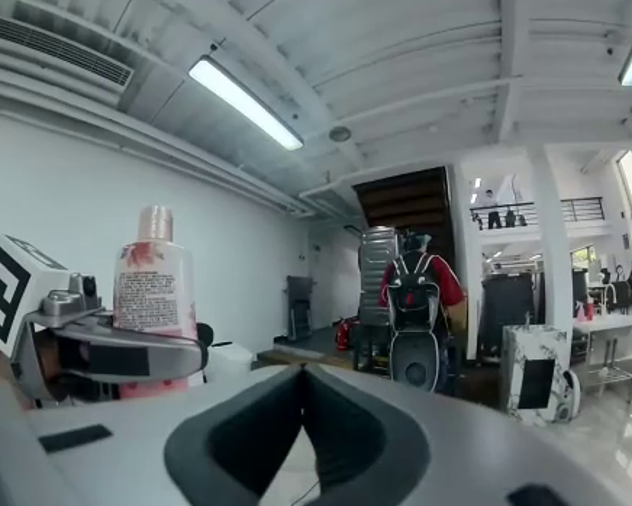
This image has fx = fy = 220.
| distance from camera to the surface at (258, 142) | 2504 mm |
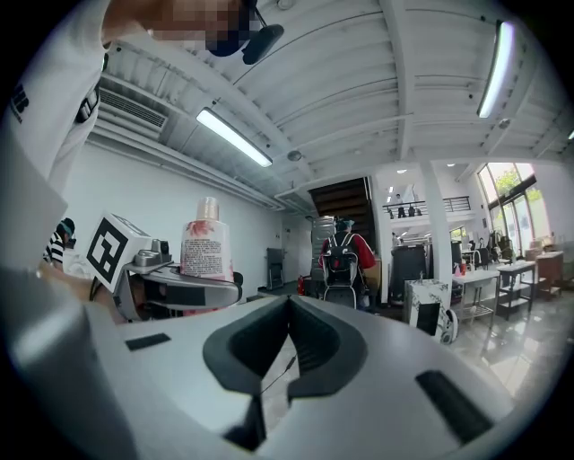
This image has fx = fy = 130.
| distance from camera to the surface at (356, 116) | 1359 mm |
